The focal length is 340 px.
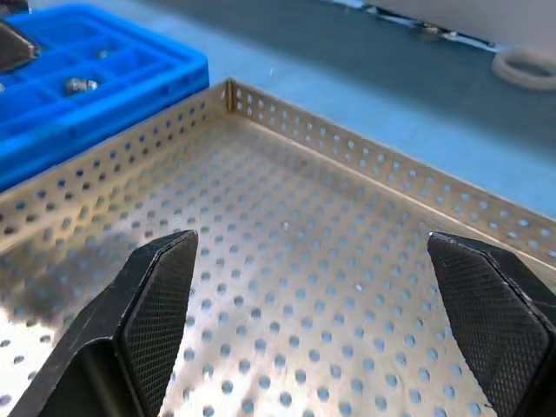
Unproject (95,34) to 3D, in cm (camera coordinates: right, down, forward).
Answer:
(-21.2, -20.6, 40.1)

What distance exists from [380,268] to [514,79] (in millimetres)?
348

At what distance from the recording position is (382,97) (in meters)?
0.385

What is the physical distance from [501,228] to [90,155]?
31.9 centimetres

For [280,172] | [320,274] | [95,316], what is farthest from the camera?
[280,172]

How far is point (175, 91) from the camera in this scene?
0.318 metres

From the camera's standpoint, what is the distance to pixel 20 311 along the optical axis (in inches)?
8.10

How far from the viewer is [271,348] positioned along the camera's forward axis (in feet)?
0.649

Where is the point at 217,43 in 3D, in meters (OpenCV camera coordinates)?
(-0.078, -0.224, 0.463)

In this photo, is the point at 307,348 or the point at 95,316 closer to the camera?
the point at 95,316

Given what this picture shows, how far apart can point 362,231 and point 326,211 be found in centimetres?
3.2

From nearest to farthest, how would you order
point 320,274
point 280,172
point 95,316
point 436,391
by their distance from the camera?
point 95,316
point 436,391
point 320,274
point 280,172

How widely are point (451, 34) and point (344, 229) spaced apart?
1.378ft

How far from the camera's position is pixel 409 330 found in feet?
0.685

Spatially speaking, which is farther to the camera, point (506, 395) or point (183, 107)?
point (183, 107)

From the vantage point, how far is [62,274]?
0.222 metres

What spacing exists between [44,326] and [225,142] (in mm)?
203

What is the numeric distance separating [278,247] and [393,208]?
0.327ft

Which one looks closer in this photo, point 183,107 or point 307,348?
point 307,348

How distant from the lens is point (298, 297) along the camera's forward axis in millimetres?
220

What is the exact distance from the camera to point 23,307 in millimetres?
208

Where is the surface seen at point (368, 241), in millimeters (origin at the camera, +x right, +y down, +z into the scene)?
(67, 23, 252)

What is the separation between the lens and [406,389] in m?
0.187
